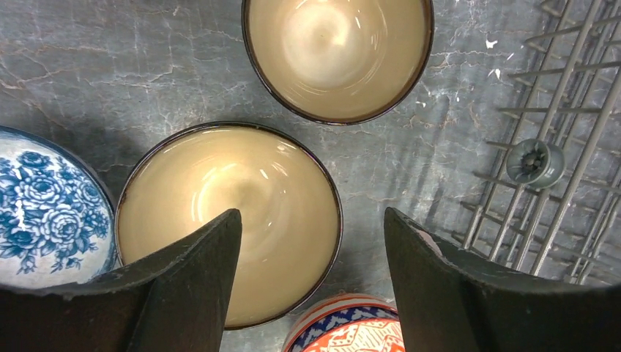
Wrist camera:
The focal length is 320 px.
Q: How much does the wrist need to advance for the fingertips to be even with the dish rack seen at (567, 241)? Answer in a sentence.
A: Counting only the direction the gripper points, the dish rack seen at (567, 241) is ahead of the jaw tips by 7.1 cm.
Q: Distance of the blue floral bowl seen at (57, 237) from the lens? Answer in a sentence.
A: From the lens, the blue floral bowl seen at (57, 237) is about 21.6 cm away.
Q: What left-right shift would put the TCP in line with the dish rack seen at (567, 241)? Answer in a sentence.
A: I need to move sideways to line up with the dish rack seen at (567, 241), and the move is 26.1 cm to the right.
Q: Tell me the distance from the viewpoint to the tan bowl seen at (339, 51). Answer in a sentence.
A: The tan bowl seen at (339, 51) is at a depth of 22.9 cm.
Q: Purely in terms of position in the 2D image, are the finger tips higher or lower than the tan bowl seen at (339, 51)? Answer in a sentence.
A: The finger tips are lower in the 2D image.
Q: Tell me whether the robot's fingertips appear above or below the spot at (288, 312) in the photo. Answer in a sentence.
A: The robot's fingertips appear above the spot at (288, 312) in the photo.
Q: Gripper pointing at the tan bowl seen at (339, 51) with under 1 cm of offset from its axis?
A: No.
